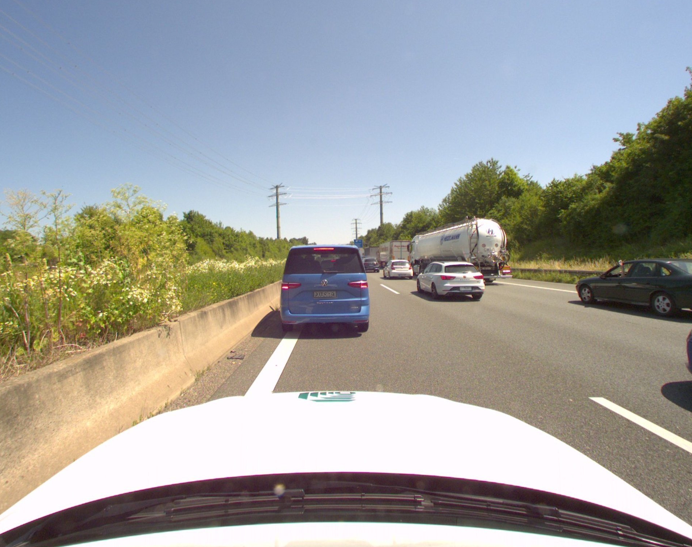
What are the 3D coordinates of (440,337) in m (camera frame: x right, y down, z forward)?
(1.76, 1.20, 6.97)

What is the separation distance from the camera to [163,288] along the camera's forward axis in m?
4.86

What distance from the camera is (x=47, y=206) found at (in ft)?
9.81

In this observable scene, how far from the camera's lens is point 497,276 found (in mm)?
20241

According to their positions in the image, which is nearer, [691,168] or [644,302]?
[644,302]

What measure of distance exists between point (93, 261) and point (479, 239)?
3727 centimetres

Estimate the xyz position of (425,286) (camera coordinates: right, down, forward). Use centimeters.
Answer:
(324, 50, 1510)

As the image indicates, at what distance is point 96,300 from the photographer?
409 cm

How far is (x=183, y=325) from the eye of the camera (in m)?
4.56

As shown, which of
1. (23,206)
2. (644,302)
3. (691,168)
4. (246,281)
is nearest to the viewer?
(23,206)

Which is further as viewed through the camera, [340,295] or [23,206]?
[340,295]

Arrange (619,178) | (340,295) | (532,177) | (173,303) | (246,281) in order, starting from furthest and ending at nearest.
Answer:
(532,177)
(619,178)
(246,281)
(340,295)
(173,303)

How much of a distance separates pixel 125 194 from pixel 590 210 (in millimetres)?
31430

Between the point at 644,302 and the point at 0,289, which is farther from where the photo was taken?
the point at 644,302

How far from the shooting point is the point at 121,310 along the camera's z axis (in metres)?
3.71

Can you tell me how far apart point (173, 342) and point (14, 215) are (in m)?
2.04

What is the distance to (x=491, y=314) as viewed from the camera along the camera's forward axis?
32.6ft

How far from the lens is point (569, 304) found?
11.8 metres

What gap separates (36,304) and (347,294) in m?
4.92

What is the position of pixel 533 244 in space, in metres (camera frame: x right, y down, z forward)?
(19.41, -3.02, 38.24)

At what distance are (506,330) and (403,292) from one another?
9.13 metres

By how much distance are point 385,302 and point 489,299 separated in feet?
12.7

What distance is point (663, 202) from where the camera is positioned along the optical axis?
85.1 feet
